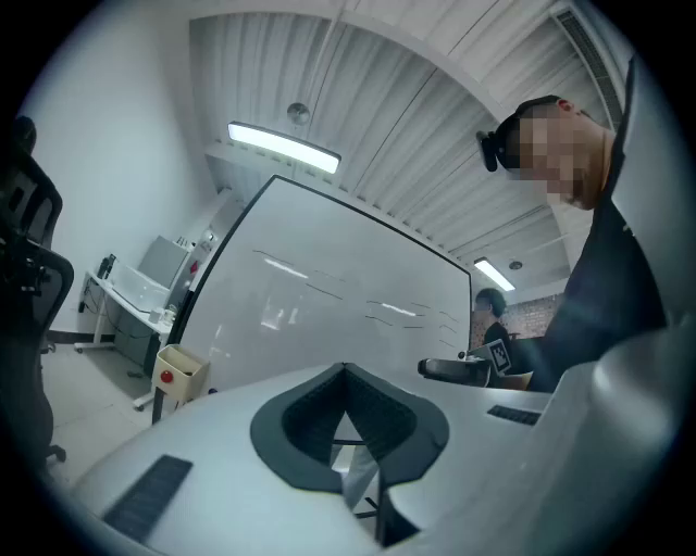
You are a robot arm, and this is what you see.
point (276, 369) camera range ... 434 mm
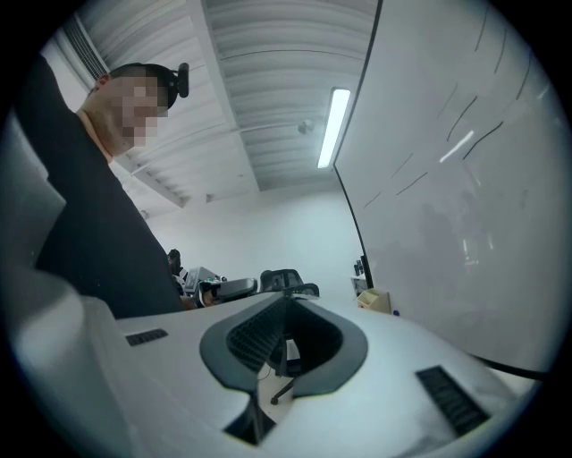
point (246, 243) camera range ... 2556 mm
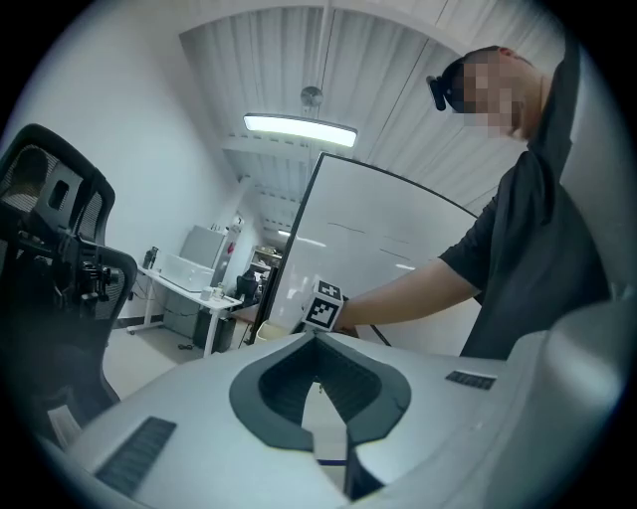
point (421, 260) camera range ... 537 mm
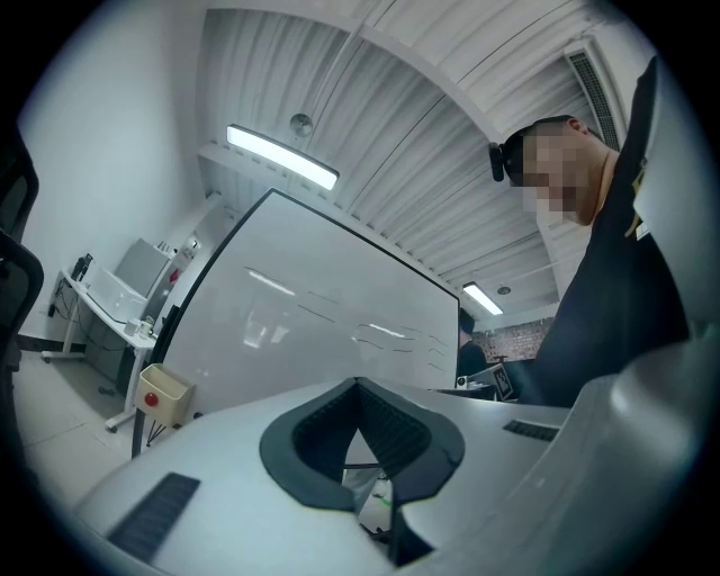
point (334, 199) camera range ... 1942 mm
